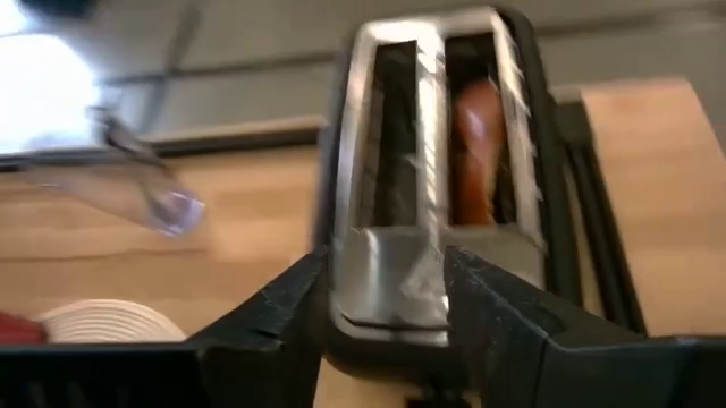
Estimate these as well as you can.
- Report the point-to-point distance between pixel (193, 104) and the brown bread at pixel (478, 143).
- 180.4cm.
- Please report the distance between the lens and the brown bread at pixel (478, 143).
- 19.6cm.
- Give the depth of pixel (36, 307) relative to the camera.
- 40.3cm.
